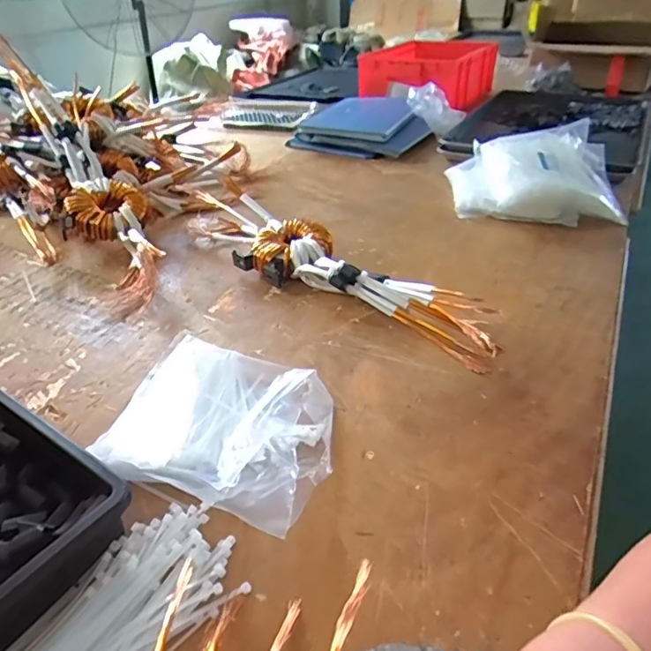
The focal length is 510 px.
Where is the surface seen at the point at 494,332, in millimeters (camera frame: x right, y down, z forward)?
(203, 8, 615)

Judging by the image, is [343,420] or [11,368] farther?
[11,368]

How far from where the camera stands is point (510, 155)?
35.51 inches

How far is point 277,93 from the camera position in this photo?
1.609 m

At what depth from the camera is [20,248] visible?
847mm

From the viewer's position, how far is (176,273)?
0.769 meters

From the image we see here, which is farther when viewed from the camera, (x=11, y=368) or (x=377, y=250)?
(x=377, y=250)

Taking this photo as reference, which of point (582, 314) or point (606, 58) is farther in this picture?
point (606, 58)

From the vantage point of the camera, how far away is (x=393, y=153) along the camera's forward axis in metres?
1.122

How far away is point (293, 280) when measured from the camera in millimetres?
727

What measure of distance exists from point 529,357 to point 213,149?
860mm

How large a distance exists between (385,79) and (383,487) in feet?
4.094

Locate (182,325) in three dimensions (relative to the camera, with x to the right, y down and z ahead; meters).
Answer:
(-0.186, 0.001, 0.667)

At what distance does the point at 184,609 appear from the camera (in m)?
0.364

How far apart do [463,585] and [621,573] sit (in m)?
0.110

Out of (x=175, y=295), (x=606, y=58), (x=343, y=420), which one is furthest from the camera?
(x=606, y=58)

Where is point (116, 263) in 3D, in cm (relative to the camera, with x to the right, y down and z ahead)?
(-32.7, -9.7, 80.3)

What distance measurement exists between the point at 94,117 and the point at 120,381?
584mm

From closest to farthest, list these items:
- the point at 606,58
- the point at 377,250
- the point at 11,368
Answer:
the point at 11,368 < the point at 377,250 < the point at 606,58

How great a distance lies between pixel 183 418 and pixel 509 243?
0.567 metres

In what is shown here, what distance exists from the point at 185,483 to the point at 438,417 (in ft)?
0.843

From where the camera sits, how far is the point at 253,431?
496 millimetres

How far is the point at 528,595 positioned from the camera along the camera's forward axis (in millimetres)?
376
